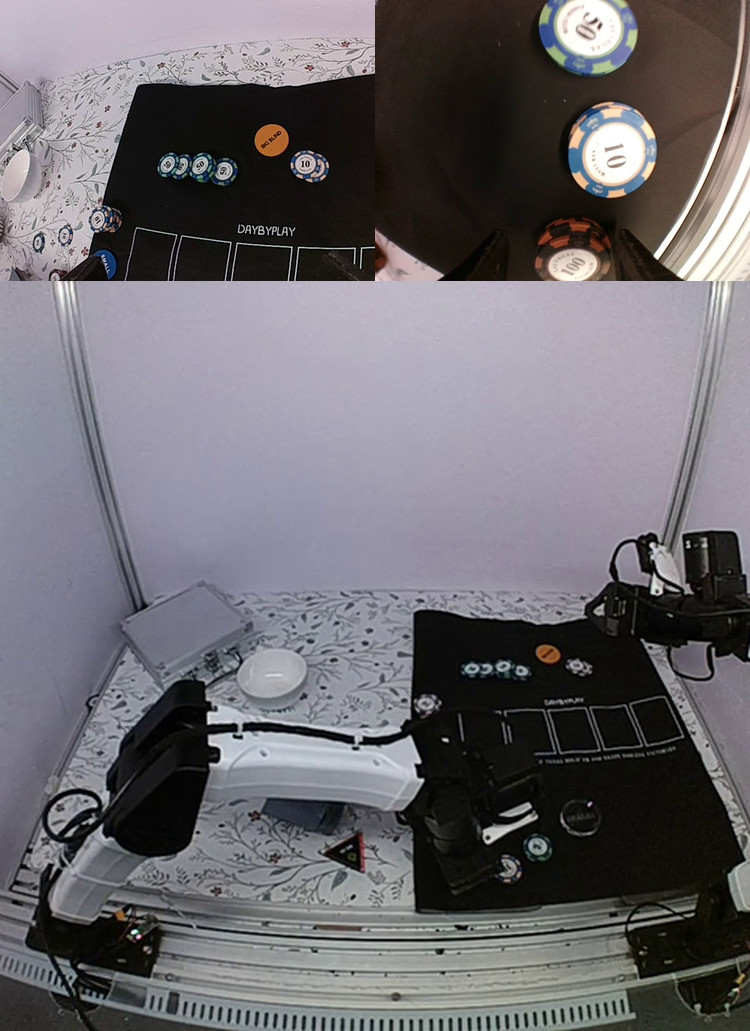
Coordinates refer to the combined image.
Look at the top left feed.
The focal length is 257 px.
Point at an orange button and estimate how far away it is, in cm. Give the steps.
Location: (271, 140)
Opposite edges: (254, 140), (288, 140)
Apparent span = 288 - 254 = 34 px
True span ~ 4.9 cm
Distance = focal length * true span / apparent span = 257 * 4.9 / 34 = 37.0 cm
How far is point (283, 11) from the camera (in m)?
0.387
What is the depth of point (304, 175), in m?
0.311
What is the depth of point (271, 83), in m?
0.402
